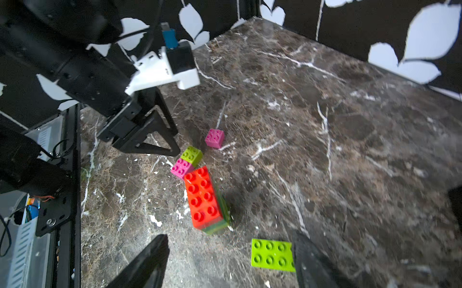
Suppose scene points in front of the lens get negative z values. Which object's z is the minimum of the two, the lime-green studded plastic brick at <272, 253> or the small pink plastic brick at <215, 137>?
(A) the small pink plastic brick
(B) the lime-green studded plastic brick
(A)
In a nearest-first ordering of the small pink plastic brick at <215, 137> and the lime-green studded plastic brick at <272, 253> by distance from the camera, would placing the lime-green studded plastic brick at <272, 253> first be wrong or correct?
(A) wrong
(B) correct
(B)
